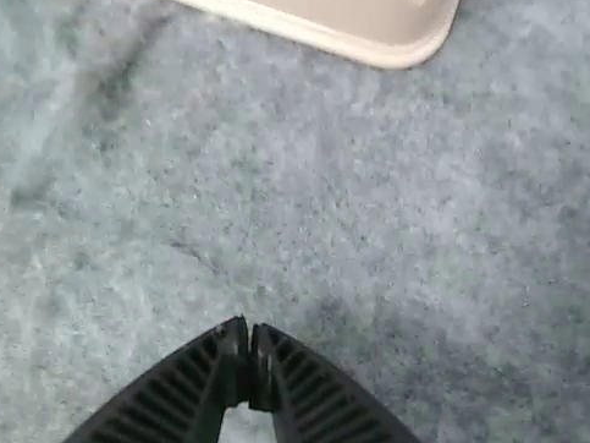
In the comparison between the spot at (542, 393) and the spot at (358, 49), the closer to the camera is the spot at (542, 393).
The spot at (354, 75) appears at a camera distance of eighteen centimetres.
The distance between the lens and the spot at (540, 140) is seventeen centimetres.
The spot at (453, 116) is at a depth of seventeen centimetres.
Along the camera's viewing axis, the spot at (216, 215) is sixteen centimetres out.
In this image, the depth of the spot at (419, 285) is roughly sixteen centimetres.
